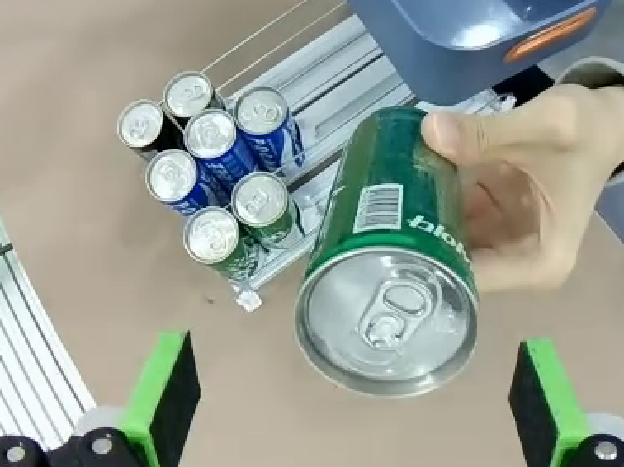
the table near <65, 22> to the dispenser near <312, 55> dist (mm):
379
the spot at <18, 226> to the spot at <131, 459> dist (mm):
714
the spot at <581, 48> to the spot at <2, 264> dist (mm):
879
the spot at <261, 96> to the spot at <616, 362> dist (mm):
475
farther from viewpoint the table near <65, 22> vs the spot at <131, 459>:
table near <65, 22>
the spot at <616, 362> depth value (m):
0.588
